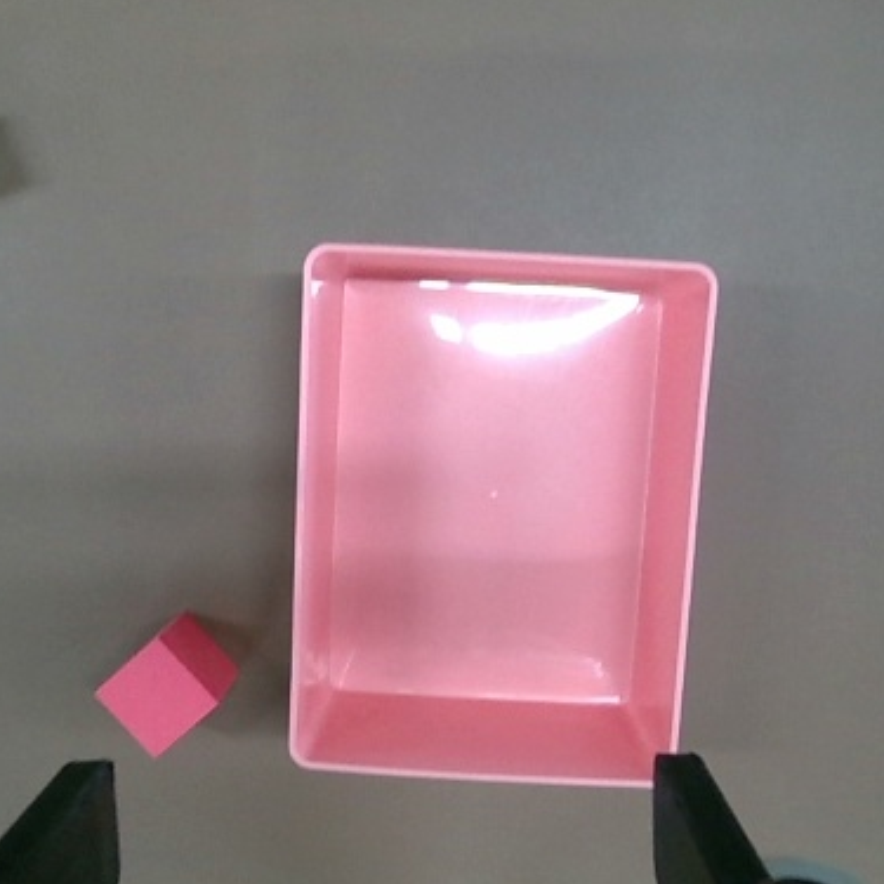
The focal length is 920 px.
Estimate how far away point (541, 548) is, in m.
0.642
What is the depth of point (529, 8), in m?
0.600
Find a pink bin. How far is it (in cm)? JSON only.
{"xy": [503, 522], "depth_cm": 64.1}
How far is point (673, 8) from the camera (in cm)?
59.7
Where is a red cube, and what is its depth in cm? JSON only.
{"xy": [166, 687], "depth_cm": 60.1}
